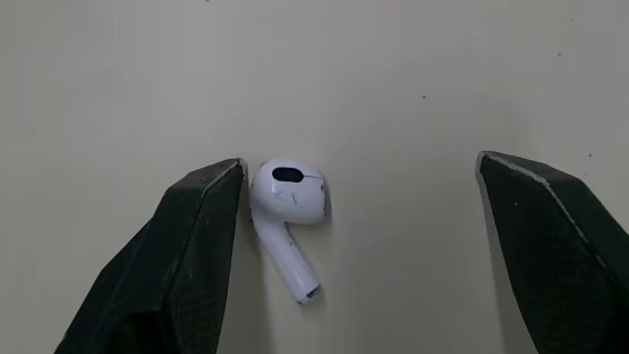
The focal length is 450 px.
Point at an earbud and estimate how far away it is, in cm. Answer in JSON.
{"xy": [287, 188], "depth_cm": 9.5}
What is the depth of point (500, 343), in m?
0.10
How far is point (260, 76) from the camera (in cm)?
10.8
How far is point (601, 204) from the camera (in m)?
0.07
